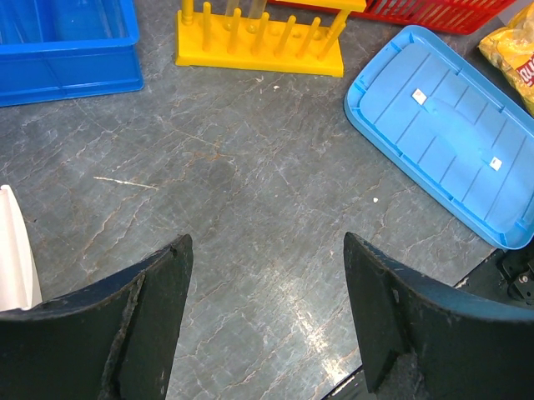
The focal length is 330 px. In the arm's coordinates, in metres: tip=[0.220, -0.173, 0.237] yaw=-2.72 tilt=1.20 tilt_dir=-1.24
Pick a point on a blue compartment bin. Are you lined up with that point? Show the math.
Blue compartment bin: at (68, 49)
Where the gripper would land if it went straight down: (223, 282)
Error right in the picture ≈ -0.162 m
Error up in the picture ≈ 0.201 m
Picture right, in the arm's axes = (cos(yaw), sin(yaw)) = (cos(-2.72), sin(-2.72)) = (-0.912, -0.409)
Picture up, in the arm's axes = (-sin(yaw), cos(yaw)) = (0.409, -0.912)
Move = error right · picture right + error up · picture up = -0.162 · (-0.912, -0.409) + 0.201 · (0.409, -0.912) = (0.230, -0.117) m
Target = tip + move = (0.220, -0.173) + (0.230, -0.117) = (0.450, -0.290) m
Distance to move = √(0.230² + (-0.117)²) = 0.258 m
Lined up (within 0.02 m)? 0.258 ≥ 0.02, so no
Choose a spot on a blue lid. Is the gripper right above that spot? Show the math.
Blue lid: at (425, 107)
Where the gripper would land if it went straight down: (223, 282)
Error right in the picture ≈ 0.290 m
Error up in the picture ≈ 0.260 m
Picture right, in the arm's axes = (cos(yaw), sin(yaw)) = (cos(-2.72), sin(-2.72)) = (-0.912, -0.409)
Picture up, in the arm's axes = (-sin(yaw), cos(yaw)) = (0.409, -0.912)
Move = error right · picture right + error up · picture up = 0.290 · (-0.912, -0.409) + 0.260 · (0.409, -0.912) = (-0.158, -0.356) m
Target = tip + move = (0.220, -0.173) + (-0.158, -0.356) = (0.062, -0.529) m
Distance to move = √((-0.158)² + (-0.356)²) = 0.389 m
Lined up (within 0.02 m)? 0.389 ≥ 0.02, so no
